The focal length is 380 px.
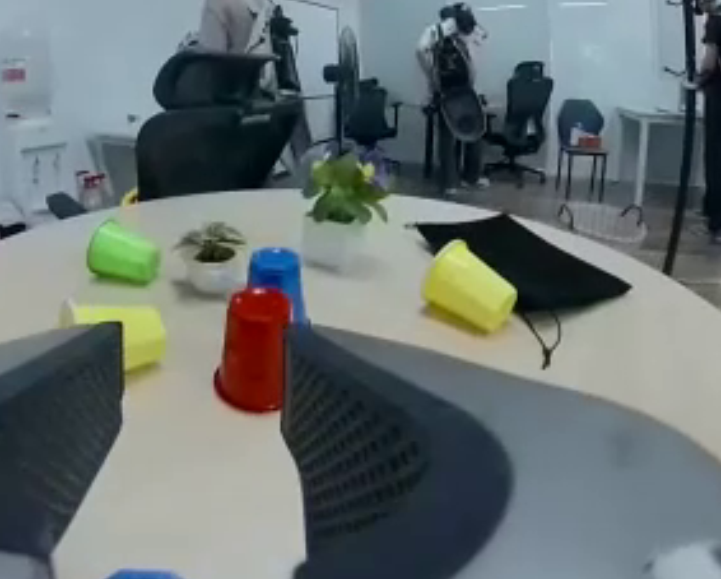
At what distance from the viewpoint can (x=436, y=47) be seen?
283.7 cm

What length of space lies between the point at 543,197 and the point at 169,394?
12.086 feet

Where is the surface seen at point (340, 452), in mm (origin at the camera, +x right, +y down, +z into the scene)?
(-3, 42, 107)

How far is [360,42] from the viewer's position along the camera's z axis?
158.85 inches

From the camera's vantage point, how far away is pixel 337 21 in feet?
11.054

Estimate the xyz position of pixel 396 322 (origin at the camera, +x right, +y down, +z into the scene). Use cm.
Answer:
(3.6, 3.4, 42.9)

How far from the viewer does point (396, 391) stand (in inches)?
3.59

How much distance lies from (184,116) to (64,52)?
1.560 metres

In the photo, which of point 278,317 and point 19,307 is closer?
point 278,317

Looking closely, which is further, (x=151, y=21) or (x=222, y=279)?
(x=151, y=21)

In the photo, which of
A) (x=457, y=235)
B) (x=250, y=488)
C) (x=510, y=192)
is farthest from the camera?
(x=510, y=192)

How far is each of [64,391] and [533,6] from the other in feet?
15.466

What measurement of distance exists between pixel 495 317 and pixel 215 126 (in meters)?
0.645

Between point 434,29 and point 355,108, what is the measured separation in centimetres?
105.1

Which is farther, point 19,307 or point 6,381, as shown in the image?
point 19,307

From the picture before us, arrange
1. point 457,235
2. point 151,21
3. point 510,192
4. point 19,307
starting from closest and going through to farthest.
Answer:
point 19,307 → point 457,235 → point 151,21 → point 510,192

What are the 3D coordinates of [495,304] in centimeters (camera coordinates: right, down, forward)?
(12.8, 1.8, 39.9)

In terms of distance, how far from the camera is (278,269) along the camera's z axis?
343 mm

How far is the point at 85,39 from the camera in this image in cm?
138.7

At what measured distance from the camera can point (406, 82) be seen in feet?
13.436

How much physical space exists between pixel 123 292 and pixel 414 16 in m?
4.587

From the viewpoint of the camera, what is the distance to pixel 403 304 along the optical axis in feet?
1.508

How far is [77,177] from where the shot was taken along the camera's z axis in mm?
1589
